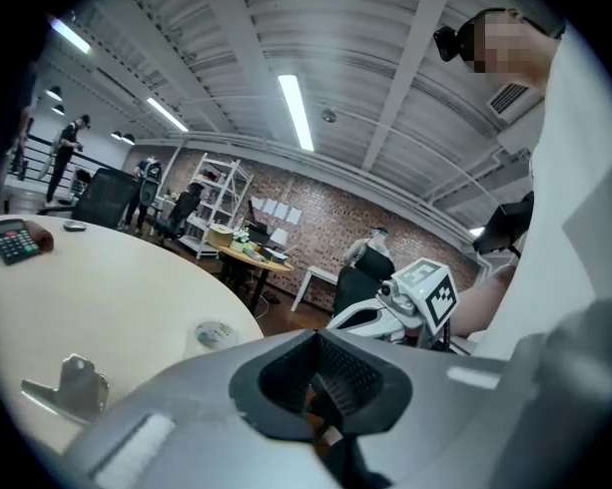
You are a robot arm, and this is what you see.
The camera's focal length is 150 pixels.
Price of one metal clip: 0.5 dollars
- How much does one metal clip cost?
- 0.5 dollars
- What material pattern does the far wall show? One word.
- Brick
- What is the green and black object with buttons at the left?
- It is a calculator.
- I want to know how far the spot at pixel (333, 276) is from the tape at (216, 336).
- 2.41 m
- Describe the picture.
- A fisheye view from a gripper shows a pale round table with a calculator and a metal clip, in a large office with a brick wall, shelves and several people.
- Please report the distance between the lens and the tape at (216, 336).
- 0.24 m
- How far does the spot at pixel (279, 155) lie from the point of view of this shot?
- 2.93 m
